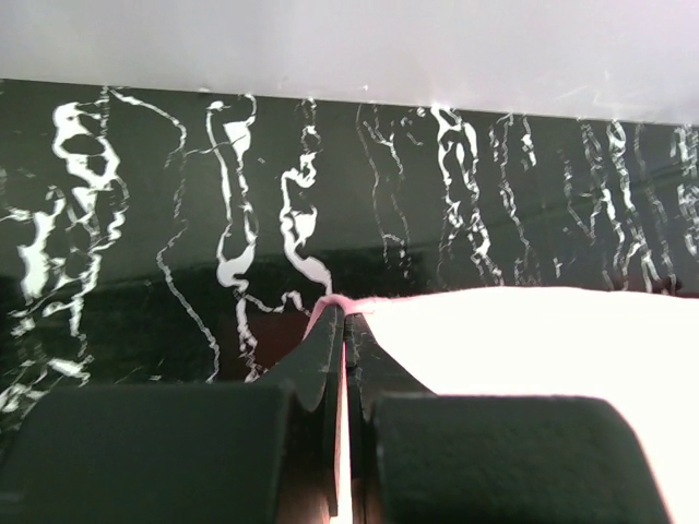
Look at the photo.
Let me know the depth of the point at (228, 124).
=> Close to 23.8 centimeters.
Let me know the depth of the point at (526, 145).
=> Close to 35.2 centimeters.
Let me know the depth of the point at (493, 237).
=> Close to 32.0 centimeters.
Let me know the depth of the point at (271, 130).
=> Close to 24.9 centimeters.
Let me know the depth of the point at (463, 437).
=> Close to 3.2 centimeters.
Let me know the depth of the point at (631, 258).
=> Close to 40.0 centimeters.
